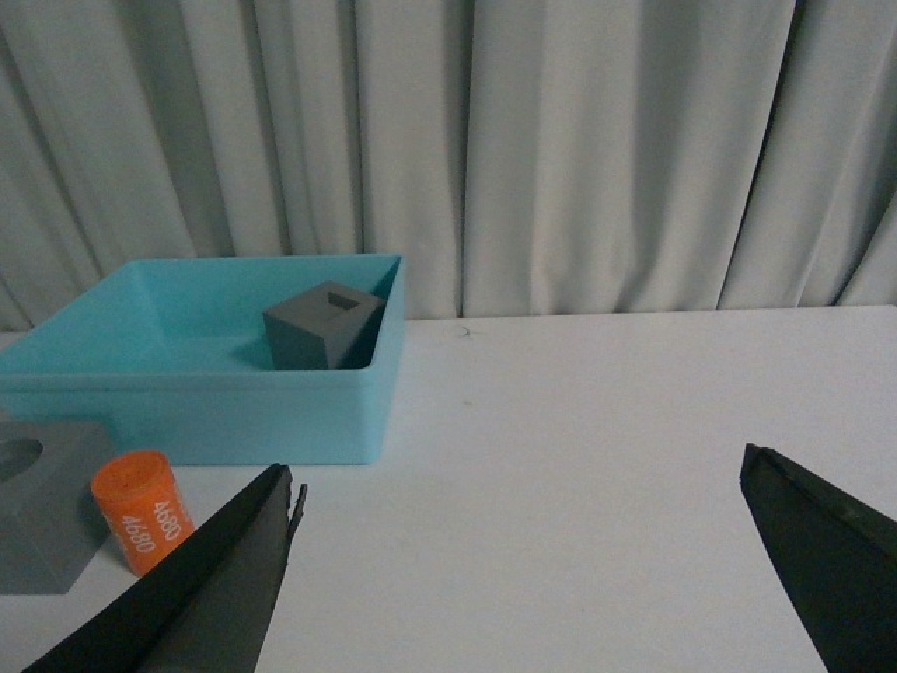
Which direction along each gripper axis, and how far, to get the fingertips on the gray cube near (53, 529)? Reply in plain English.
Getting the fingertips onto the gray cube near (53, 529) requires moving 27.5 cm to the left, 22.5 cm down and 18.3 cm forward.

